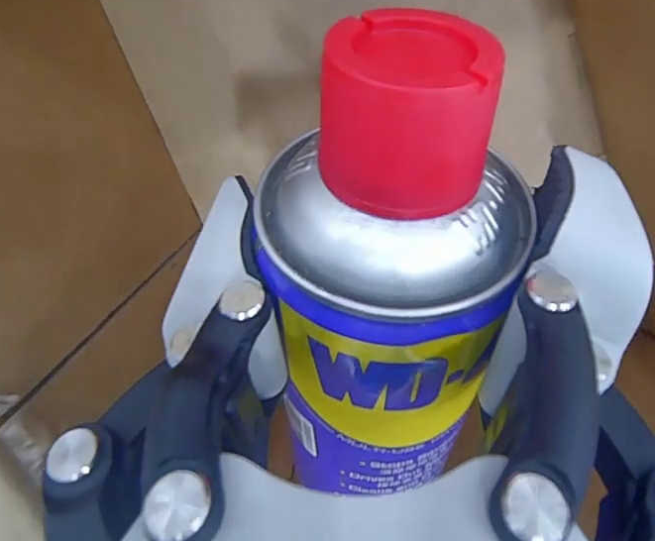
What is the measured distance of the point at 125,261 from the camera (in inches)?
7.95

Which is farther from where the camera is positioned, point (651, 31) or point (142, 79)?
point (142, 79)

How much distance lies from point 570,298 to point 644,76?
0.462ft

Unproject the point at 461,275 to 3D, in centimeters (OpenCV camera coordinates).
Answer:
(2.3, 0.1, 8.5)

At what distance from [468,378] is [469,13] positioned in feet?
0.600

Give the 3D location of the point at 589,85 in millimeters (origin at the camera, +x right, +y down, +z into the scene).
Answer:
(132, -92, 215)

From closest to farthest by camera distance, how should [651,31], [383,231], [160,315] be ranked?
[383,231] → [651,31] → [160,315]

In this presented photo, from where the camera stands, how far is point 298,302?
0.304 feet

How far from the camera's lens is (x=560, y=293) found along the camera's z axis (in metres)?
0.081

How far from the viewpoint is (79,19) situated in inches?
8.13

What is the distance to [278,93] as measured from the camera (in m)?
0.236

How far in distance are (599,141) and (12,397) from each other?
0.865ft

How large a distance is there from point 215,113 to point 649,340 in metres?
0.272

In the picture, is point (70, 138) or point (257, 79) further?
point (257, 79)

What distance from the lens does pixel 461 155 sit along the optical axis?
0.076m

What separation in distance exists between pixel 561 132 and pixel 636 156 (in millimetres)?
42

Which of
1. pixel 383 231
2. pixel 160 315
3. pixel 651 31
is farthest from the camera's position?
pixel 160 315

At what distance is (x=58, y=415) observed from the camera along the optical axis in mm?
158

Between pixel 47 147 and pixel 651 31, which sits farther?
pixel 47 147

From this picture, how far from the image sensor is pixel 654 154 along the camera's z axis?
0.180 meters

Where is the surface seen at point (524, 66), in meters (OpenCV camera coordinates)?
(0.097, -0.100, 0.215)

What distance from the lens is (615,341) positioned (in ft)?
0.276

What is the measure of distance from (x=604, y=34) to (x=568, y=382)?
7.13 inches
